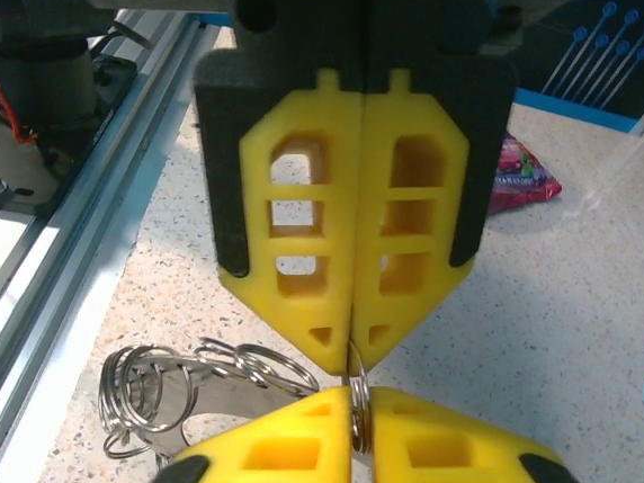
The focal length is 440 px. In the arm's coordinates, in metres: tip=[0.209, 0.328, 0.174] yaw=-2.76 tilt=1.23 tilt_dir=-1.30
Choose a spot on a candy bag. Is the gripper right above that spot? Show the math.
Candy bag: at (522, 182)
Going straight down, the gripper lands: below the image
Gap right in the image ≈ 0.213 m
Gap up in the image ≈ 0.305 m
Image right, in the arm's axes = (cos(yaw), sin(yaw)) = (cos(-2.76), sin(-2.76)) = (-0.928, -0.372)
Image up, in the arm's axes = (-sin(yaw), cos(yaw)) = (0.372, -0.928)
Move = gap right · image right + gap up · image up = 0.213 · (-0.928, -0.372) + 0.305 · (0.372, -0.928) = (-0.084, -0.362) m
New position = tip + move = (0.209, 0.328) + (-0.084, -0.362) = (0.125, -0.034) m
Distance to move = √((-0.084)² + (-0.362)²) = 0.372 m
Lined up (within 0.02 m)? 0.372 ≥ 0.02, so no
